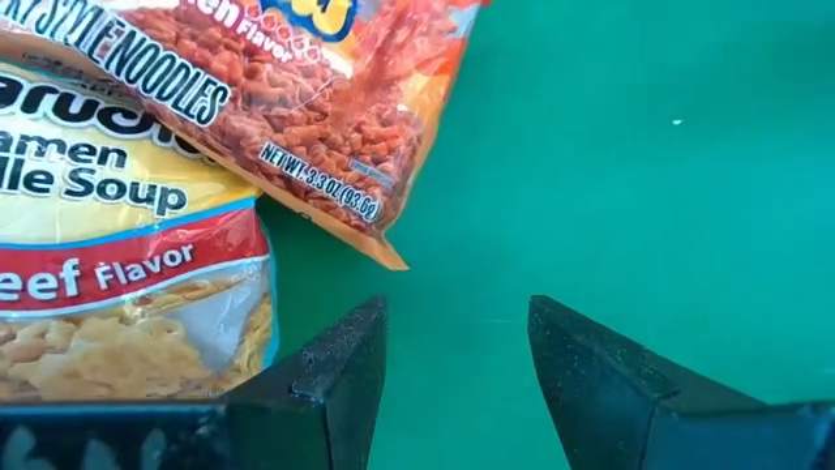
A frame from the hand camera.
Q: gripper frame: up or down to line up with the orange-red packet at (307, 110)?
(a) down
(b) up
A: (b)
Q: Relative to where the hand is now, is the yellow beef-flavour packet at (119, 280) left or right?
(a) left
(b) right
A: (a)
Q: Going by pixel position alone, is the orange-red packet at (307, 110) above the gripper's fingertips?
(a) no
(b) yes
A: (b)
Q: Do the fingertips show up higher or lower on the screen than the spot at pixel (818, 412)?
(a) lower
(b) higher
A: (b)
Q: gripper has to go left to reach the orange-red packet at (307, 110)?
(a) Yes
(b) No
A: (a)
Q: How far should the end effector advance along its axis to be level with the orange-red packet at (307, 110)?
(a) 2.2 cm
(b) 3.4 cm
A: (b)
